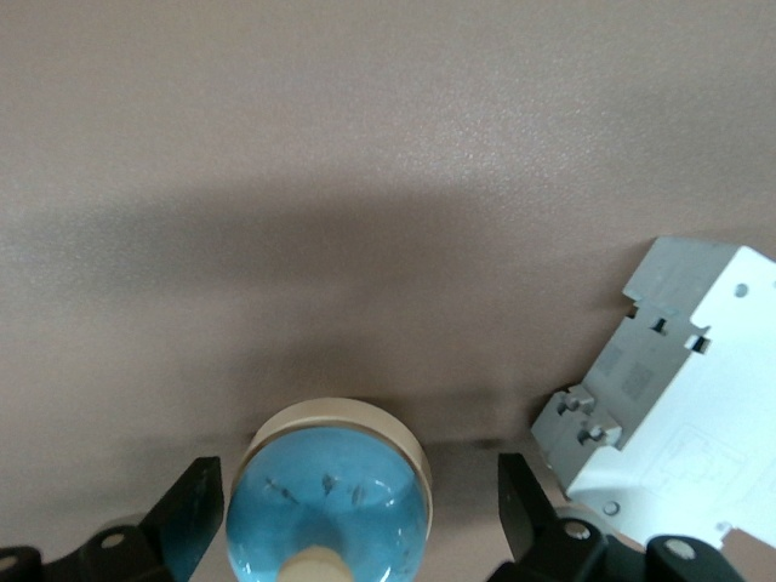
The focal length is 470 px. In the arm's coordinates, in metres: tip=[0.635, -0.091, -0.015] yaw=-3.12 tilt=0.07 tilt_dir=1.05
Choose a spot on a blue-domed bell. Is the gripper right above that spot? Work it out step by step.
Blue-domed bell: at (330, 509)
Spot straight below the gripper: (359, 463)
Error right in the picture ≈ -0.004 m
Error up in the picture ≈ 0.012 m (as if seen from straight overhead; perspective puts the point's pixel below the landing spot)
Picture right, in the arm's axes = (cos(yaw), sin(yaw)) = (cos(-3.12), sin(-3.12)) = (-1.000, -0.022)
Picture up, in the arm's axes = (-sin(yaw), cos(yaw)) = (0.022, -1.000)
Move = error right · picture right + error up · picture up = -0.004 · (-1.000, -0.022) + 0.012 · (0.022, -1.000) = (0.004, -0.012) m
New position = tip + move = (0.635, -0.091) + (0.004, -0.012) = (0.639, -0.103) m
Length of the move = √(0.004² + (-0.012)²) = 0.013 m
Lined up (within 0.02 m)? 0.013 < 0.02, so yes
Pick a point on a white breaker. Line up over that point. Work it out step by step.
White breaker: at (678, 388)
Spot straight below the gripper: (359, 463)
Error right in the picture ≈ 0.081 m
Error up in the picture ≈ 0.044 m
Picture right, in the arm's axes = (cos(yaw), sin(yaw)) = (cos(-3.12), sin(-3.12)) = (-1.000, -0.022)
Picture up, in the arm's axes = (-sin(yaw), cos(yaw)) = (0.022, -1.000)
Move = error right · picture right + error up · picture up = 0.081 · (-1.000, -0.022) + 0.044 · (0.022, -1.000) = (-0.080, -0.046) m
New position = tip + move = (0.635, -0.091) + (-0.080, -0.046) = (0.555, -0.137) m
Length of the move = √((-0.080)² + (-0.046)²) = 0.092 m
Lined up to begin with (within 0.02 m)? 0.092 ≥ 0.02, so no
